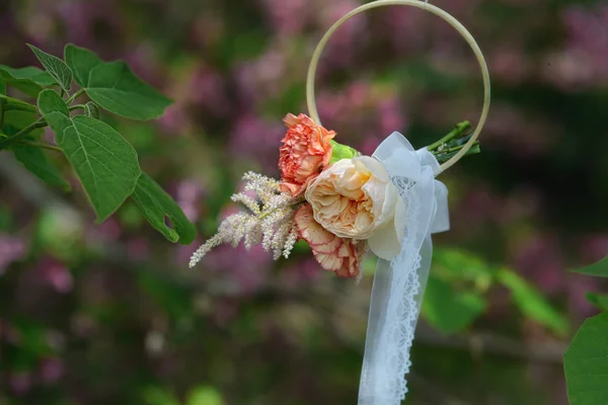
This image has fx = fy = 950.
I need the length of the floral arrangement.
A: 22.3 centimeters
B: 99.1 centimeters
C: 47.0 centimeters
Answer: A: 22.3 centimeters
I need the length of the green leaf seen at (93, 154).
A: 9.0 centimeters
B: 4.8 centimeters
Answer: A: 9.0 centimeters
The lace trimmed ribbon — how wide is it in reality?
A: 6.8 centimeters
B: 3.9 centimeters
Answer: B: 3.9 centimeters
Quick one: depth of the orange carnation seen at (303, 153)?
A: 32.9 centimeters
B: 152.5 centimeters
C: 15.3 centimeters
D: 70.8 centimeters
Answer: D: 70.8 centimeters
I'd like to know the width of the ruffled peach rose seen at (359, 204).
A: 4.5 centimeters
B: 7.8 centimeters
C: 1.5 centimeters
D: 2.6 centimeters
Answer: B: 7.8 centimeters
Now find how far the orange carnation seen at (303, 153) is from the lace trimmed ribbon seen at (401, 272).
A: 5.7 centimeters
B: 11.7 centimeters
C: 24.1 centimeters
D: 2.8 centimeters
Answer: B: 11.7 centimeters
